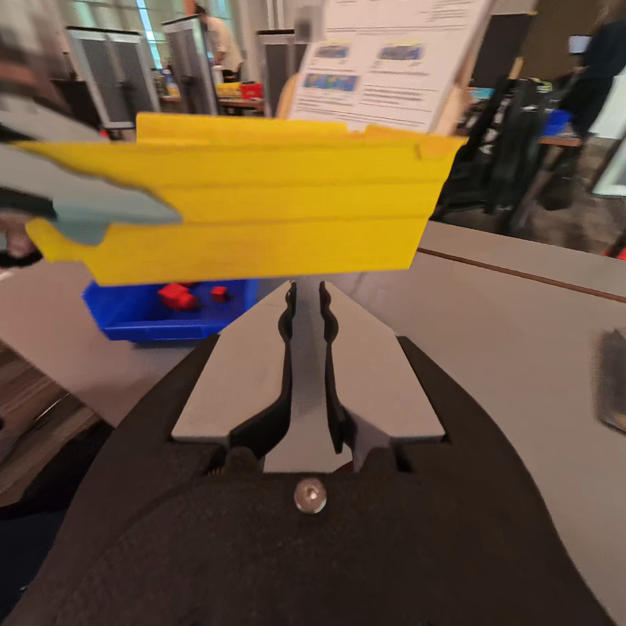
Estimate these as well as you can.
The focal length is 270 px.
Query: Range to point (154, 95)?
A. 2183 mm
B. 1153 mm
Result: B. 1153 mm
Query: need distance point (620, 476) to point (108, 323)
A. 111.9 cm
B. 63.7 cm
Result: B. 63.7 cm
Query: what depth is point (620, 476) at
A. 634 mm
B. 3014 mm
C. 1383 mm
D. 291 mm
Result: D. 291 mm
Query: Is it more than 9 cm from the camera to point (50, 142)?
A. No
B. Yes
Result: B. Yes
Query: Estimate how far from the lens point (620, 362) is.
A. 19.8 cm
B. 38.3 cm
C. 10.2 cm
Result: B. 38.3 cm
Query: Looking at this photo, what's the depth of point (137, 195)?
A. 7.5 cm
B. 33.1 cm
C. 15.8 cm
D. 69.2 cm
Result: C. 15.8 cm
